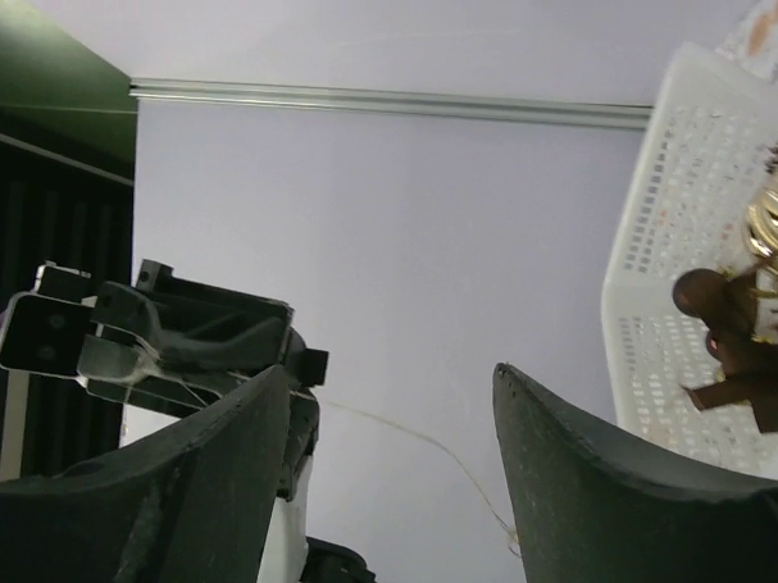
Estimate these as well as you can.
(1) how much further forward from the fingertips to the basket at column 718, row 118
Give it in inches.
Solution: Around 12.1 inches
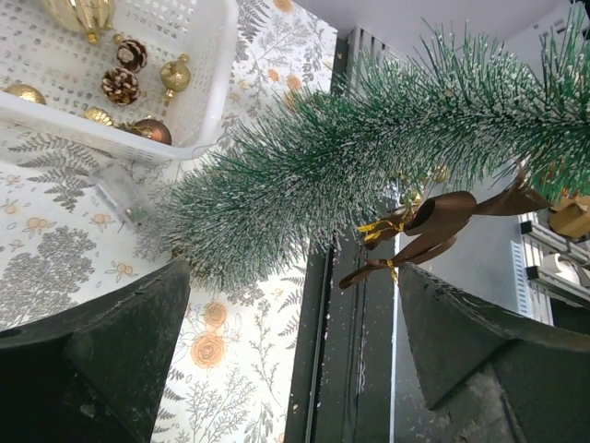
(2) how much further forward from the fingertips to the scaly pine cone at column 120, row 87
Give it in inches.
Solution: Around 12.2 inches
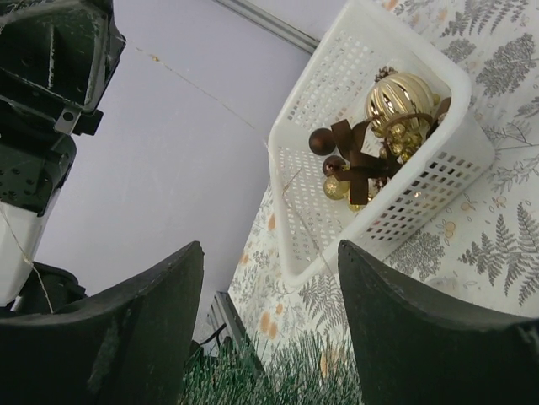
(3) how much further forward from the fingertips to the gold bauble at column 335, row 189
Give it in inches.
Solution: Around 9.6 inches
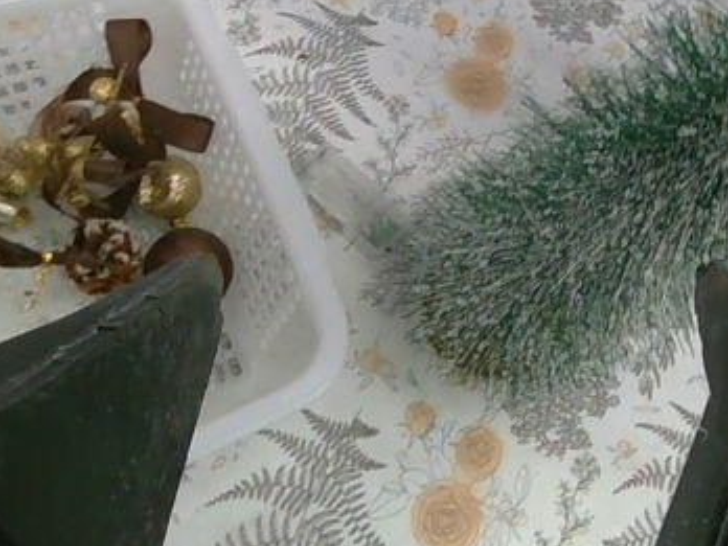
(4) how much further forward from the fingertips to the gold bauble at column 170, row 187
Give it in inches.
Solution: Around 8.2 inches
